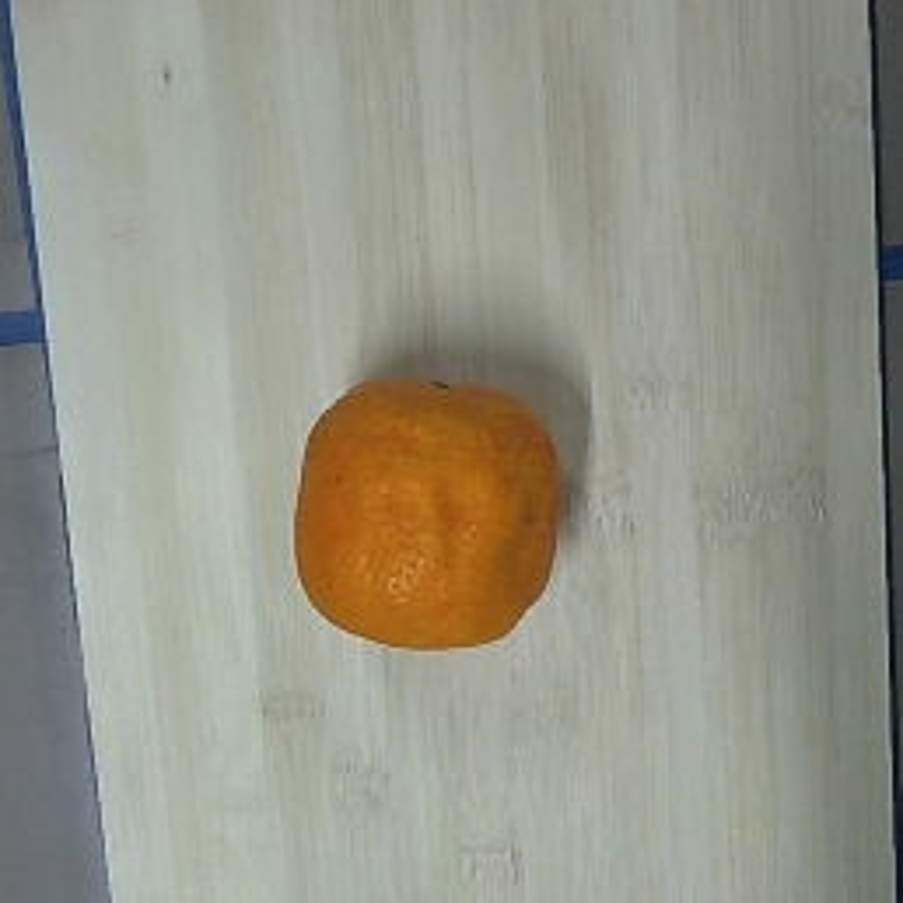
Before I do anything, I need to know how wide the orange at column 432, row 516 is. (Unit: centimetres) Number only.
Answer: 7.0
